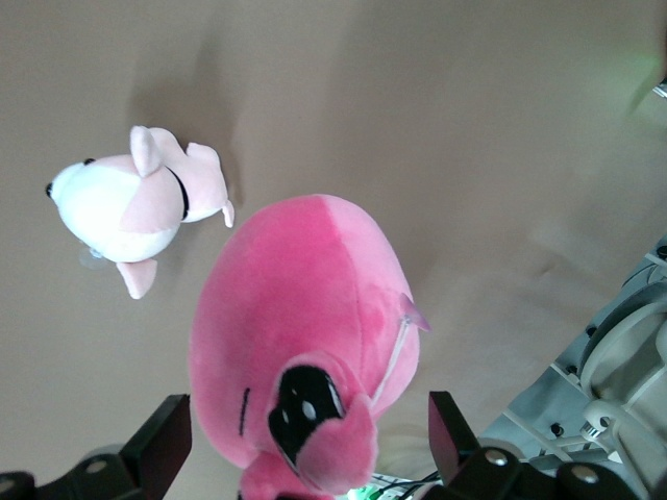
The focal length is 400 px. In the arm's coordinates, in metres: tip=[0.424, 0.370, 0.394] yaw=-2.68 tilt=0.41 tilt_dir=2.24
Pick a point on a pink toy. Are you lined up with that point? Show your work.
Pink toy: at (304, 343)
Going straight down, the gripper lands at: (308, 390)
Gap right in the image ≈ -0.001 m
Gap up in the image ≈ 0.000 m
Image right, in the arm's axes = (cos(yaw), sin(yaw)) = (cos(-2.68), sin(-2.68)) = (-0.895, -0.445)
Image up, in the arm's axes = (-sin(yaw), cos(yaw)) = (0.445, -0.895)
Move = gap right · image right + gap up · image up = -0.001 · (-0.895, -0.445) + 0.000 · (0.445, -0.895) = (0.001, 0.000) m
New position = tip + move = (0.424, 0.370) + (0.001, 0.000) = (0.425, 0.370) m
Distance to move = √(0.001² + 0.000²) = 0.001 m
Lined up (within 0.02 m)? 0.001 < 0.02, so yes
